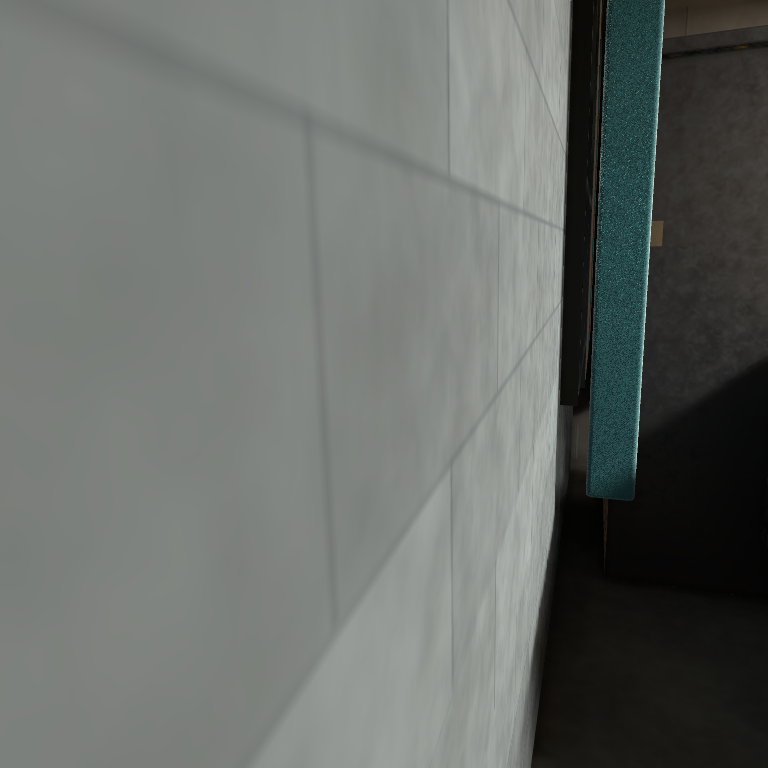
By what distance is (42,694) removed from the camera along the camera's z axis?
127 millimetres

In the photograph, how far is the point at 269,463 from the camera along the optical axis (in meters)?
0.213

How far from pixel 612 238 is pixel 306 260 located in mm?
1771

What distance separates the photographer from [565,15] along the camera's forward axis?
1.562 m

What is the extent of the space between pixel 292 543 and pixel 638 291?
1806 mm

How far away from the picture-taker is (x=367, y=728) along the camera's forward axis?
0.325m

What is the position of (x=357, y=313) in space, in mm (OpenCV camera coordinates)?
(-13, -34, 286)

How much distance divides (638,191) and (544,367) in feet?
2.434

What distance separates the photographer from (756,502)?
2108 mm

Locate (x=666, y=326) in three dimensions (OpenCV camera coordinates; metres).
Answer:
(0.978, -0.199, 2.083)

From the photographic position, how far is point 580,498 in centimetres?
309.6

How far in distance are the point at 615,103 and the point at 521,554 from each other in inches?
53.46

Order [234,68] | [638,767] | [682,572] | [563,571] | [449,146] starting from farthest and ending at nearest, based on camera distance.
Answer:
1. [563,571]
2. [682,572]
3. [638,767]
4. [449,146]
5. [234,68]

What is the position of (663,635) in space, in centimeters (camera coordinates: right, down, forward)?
(92.6, 83.3, 199.3)

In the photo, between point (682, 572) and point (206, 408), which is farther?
point (682, 572)

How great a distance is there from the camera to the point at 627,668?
6.048ft

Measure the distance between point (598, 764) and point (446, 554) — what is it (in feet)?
4.553

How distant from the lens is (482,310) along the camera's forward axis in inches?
23.65

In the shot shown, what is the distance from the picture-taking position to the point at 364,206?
0.289m

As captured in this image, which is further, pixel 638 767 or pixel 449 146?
pixel 638 767

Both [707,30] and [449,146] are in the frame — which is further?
[707,30]

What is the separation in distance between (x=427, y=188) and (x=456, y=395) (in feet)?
0.586

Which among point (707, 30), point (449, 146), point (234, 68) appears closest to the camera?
point (234, 68)
